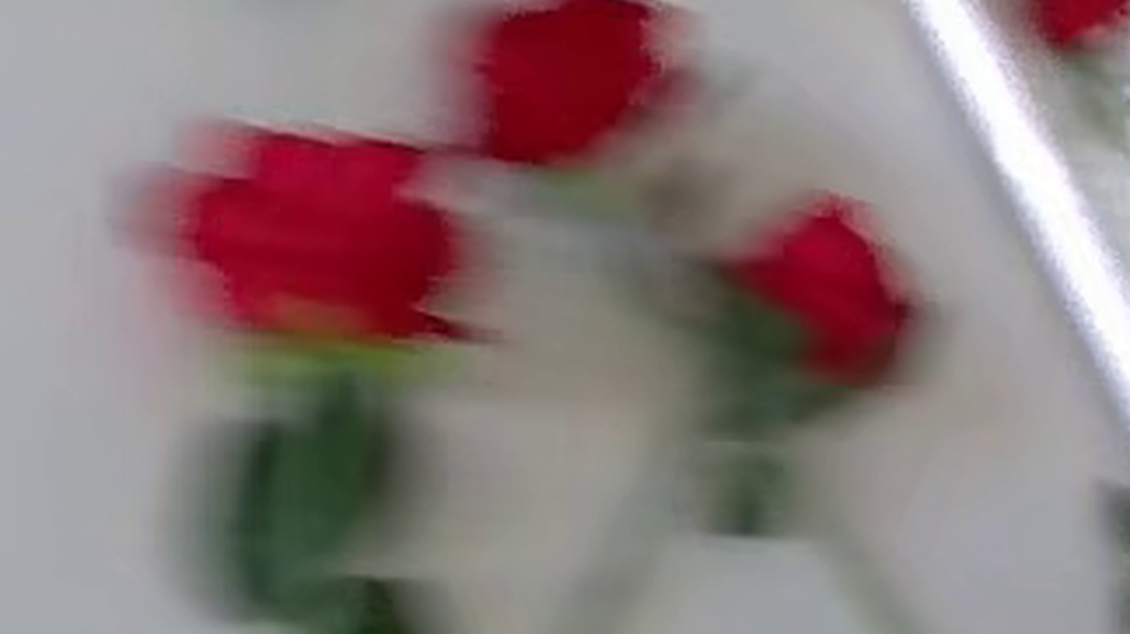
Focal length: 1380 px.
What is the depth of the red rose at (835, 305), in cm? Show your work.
True size ≈ 7.6 cm
Opposite edges: (778, 225), (884, 374)
Size in the image = √((884 - 778)² + (374 - 225)²) = 183 px
Depth = focal length · true size / size in the image = 1380 · 7.6 / 183 = 57.3 cm
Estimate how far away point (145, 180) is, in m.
0.397
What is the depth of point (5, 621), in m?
0.325
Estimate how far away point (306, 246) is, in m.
0.352
